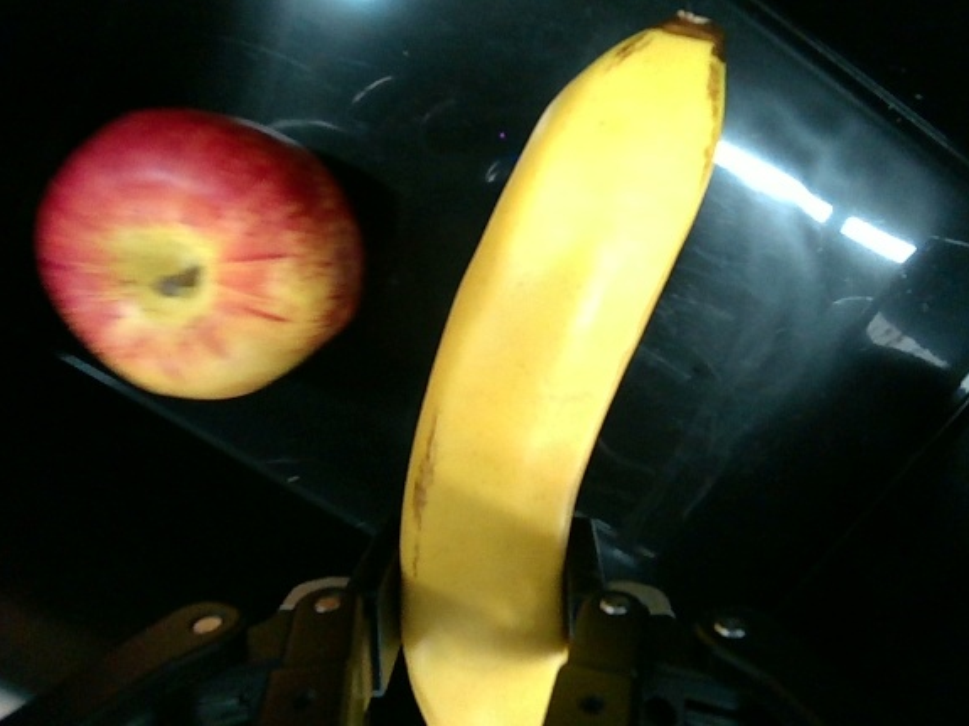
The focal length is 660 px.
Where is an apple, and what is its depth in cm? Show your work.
Pixel: (194, 251)
Edges: (97, 131), (297, 364)
Size in the image = √((297 − 97)² + (364 − 131)²) = 307 px
Physical size ≈ 6.9 cm
Distance from the camera = focal length × physical size / size in the image = 660 × 6.9 / 307 = 14.8 cm
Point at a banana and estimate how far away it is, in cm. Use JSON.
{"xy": [556, 341], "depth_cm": 12.1}
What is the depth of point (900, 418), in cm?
22.4
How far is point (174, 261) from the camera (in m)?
0.147
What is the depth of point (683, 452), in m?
0.230
